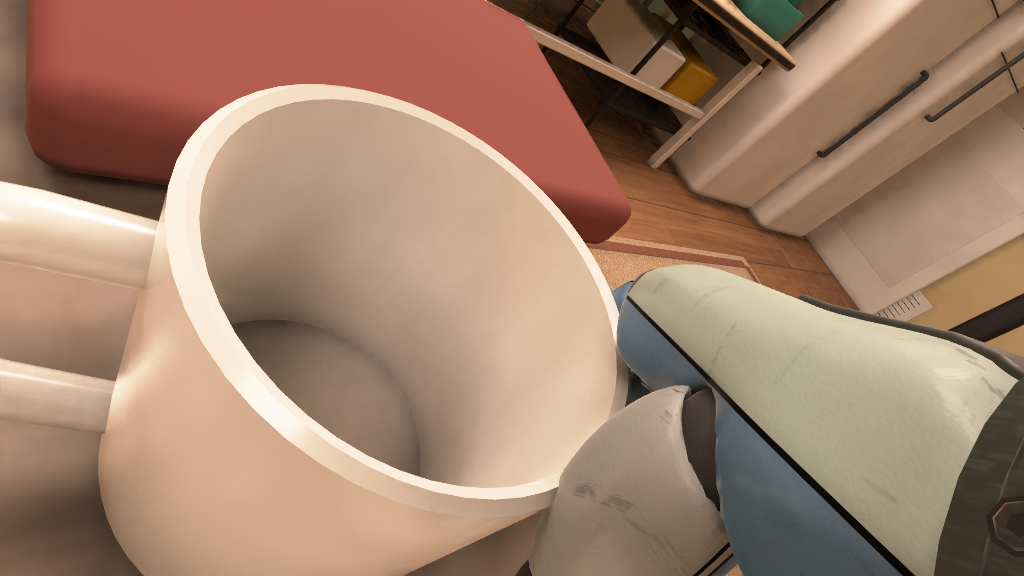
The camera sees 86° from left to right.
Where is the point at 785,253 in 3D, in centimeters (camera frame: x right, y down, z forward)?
(165.3, -20.8, 334.0)

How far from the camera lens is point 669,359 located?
8.9cm

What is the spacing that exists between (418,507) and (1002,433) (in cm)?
6.0

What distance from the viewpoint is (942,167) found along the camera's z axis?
328.4 centimetres

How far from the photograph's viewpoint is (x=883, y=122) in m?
2.82

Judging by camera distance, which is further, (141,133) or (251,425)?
(141,133)

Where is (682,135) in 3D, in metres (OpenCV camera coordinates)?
(0.817, -0.731, 2.648)

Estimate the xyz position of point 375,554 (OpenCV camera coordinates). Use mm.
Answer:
(-21, 41, 86)

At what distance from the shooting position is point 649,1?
314.4 centimetres

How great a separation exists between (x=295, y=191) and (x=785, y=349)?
106 millimetres

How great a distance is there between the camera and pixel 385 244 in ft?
0.50

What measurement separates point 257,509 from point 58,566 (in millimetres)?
72

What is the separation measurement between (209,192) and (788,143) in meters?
3.15

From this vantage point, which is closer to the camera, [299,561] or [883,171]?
[299,561]

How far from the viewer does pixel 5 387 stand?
0.10 meters

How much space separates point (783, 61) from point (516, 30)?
2396 millimetres

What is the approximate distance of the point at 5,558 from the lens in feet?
0.36

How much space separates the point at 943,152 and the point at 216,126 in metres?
4.20

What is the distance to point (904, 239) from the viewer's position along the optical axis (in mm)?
3410

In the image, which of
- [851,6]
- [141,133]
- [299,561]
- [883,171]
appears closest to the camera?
[299,561]

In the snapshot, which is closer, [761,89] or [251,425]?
[251,425]

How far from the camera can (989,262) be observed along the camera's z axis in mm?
3138

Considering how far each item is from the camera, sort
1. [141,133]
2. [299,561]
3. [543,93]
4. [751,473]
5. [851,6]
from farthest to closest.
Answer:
[851,6], [543,93], [141,133], [299,561], [751,473]
